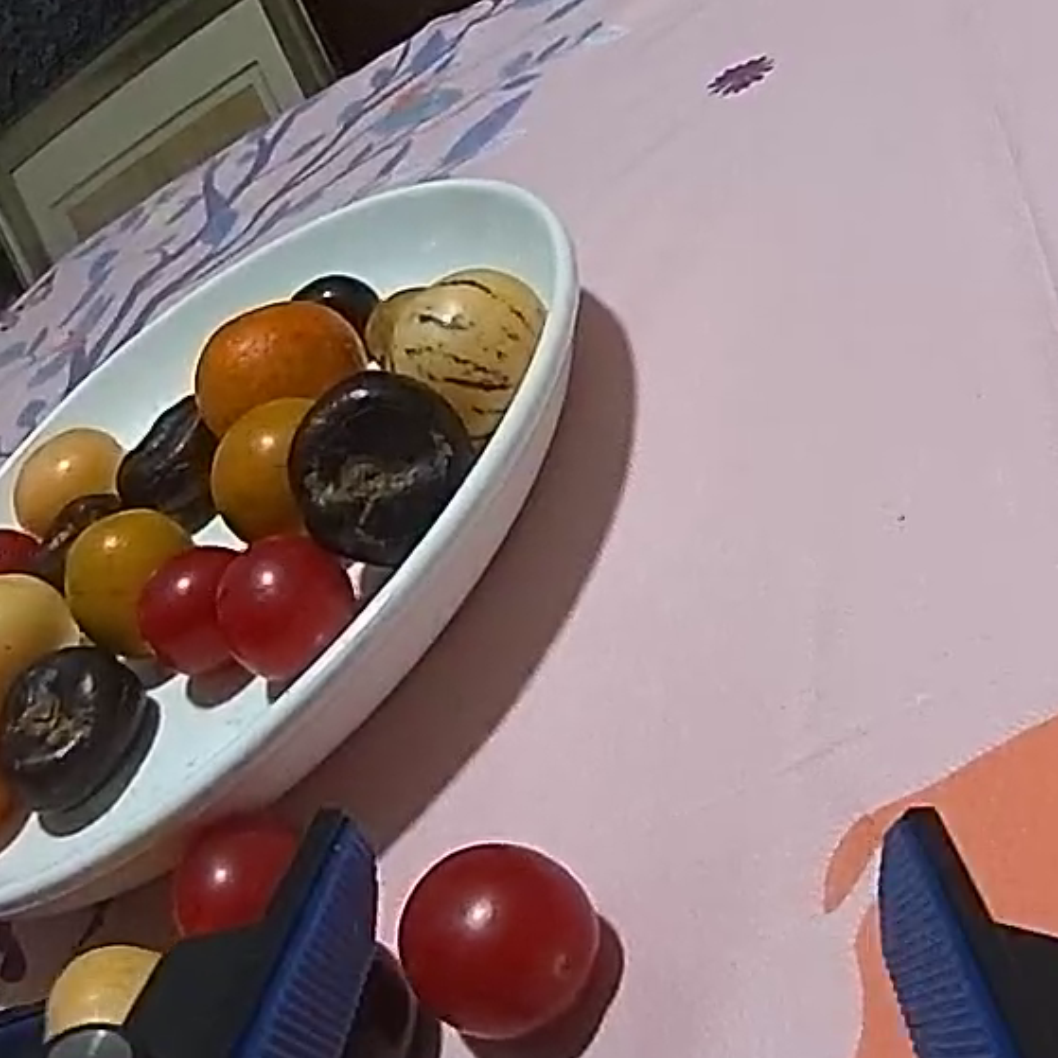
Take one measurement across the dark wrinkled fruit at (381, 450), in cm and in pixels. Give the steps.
True size ≈ 3.9 cm
Endpoints: (319, 540), (425, 388)
Apparent size = √((425 − 319)² + (540 − 388)²) = 185 px
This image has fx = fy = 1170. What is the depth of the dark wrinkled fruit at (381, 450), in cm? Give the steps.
Distance from the camera = focal length × true size ÷ apparent size = 1170 × 3.9 ÷ 185 = 24.7 cm
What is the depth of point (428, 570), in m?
0.204
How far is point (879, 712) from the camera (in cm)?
17.7
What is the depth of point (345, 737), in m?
0.213
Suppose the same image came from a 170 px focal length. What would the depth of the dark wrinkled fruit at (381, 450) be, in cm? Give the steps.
Distance from the camera = focal length × true size ÷ apparent size = 170 × 3.9 ÷ 185 = 3.6 cm
